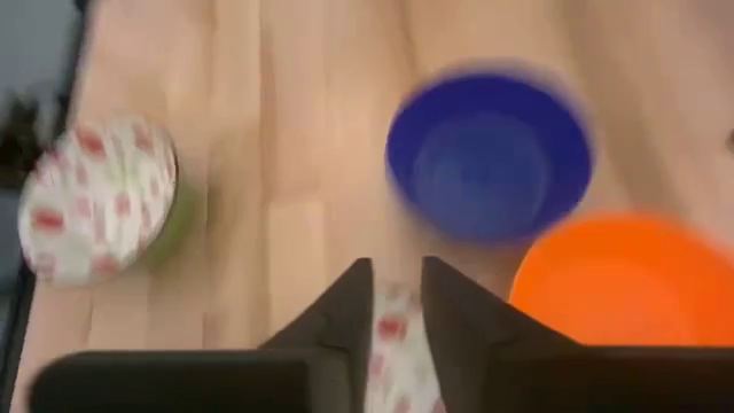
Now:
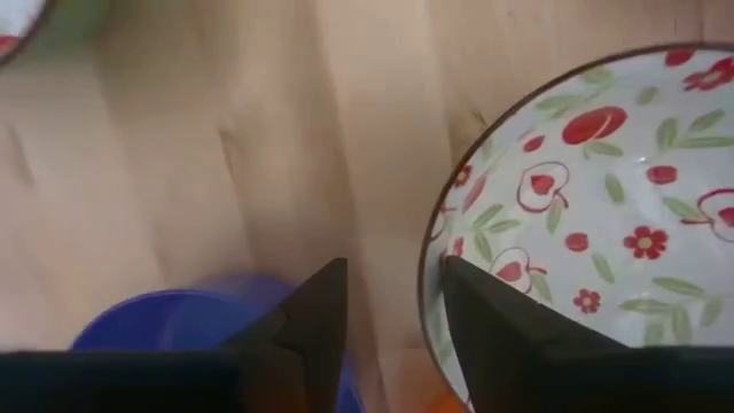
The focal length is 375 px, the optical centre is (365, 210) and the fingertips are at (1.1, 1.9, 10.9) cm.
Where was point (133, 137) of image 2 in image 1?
[156, 316]
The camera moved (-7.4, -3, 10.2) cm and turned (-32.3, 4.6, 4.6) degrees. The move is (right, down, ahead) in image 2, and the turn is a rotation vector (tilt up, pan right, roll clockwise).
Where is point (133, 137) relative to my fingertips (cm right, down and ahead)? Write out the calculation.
In image 1: (156, 316)
Lens distortion: small, but the parallax is too slight for a reliable depth
Estimated depth ~ 15.4 cm
Right of the camera ~ -9.7 cm
Down from the camera ~ -3.0 cm
From the fingertips = (right, down, depth) - fingertips = (-9.7, -3.0, 15.4) - (1.1, 1.9, 10.9) = (-10.8, -4.9, 4.5) cm
Would the fingertips close on that exact spot? no
